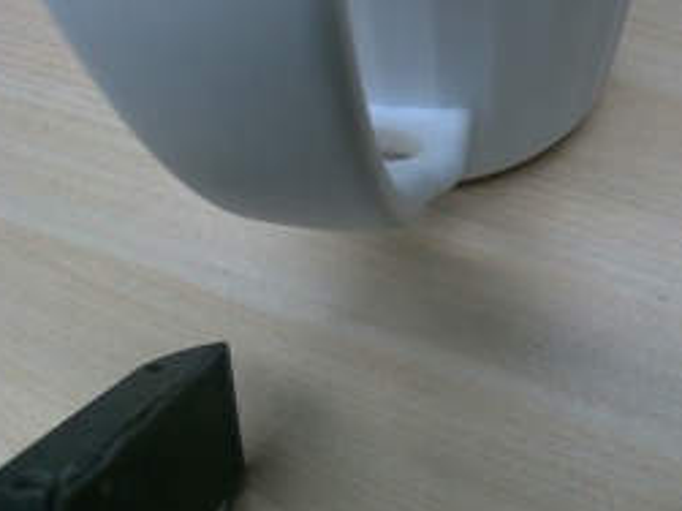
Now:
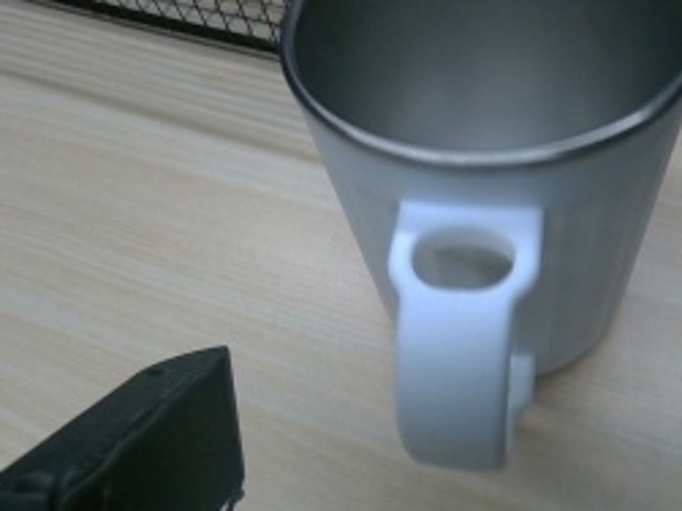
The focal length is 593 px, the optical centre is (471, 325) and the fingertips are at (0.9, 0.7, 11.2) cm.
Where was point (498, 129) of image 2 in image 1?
out of view
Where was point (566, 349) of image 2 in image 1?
[521, 139]
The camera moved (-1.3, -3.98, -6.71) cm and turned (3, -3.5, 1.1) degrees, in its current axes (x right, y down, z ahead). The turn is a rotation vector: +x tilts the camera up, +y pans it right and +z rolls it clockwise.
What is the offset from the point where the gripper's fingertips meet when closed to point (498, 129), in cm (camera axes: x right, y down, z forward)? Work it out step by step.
In image 1: out of view, so can't triangulate
Estimated depth ≈ 17.9 cm
Right of the camera = (x − centre x) × depth ÷ focal length = (498 − 471) × 17.9 ÷ 593 = 0.8 cm
Down from the camera = (y − centre y) × depth ÷ focal length = (129 − 325) × 17.9 ÷ 593 = -5.9 cm
Offset = (right, down, depth) − fingertips = (0.8, -5.9, 17.9) − (0.9, 0.7, 11.2) = (-0.1, -6.6, 6.7) cm
Would the fingertips close on that exact spot? no
